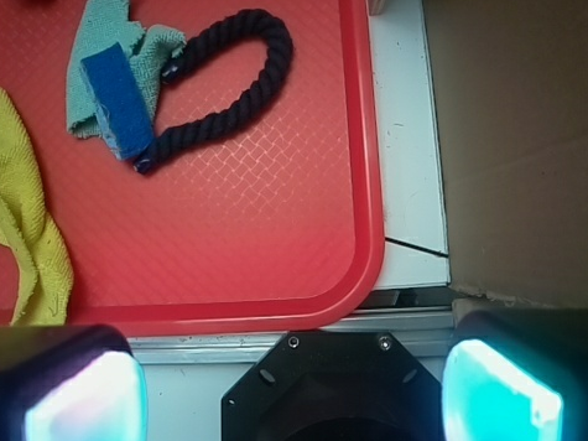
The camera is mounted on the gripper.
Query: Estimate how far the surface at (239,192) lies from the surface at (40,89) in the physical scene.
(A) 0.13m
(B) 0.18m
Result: B
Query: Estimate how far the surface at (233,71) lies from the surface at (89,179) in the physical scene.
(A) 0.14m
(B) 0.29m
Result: A
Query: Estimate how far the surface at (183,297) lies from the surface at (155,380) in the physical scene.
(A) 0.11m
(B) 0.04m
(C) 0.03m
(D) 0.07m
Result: D
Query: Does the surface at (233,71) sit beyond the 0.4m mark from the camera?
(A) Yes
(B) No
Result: B
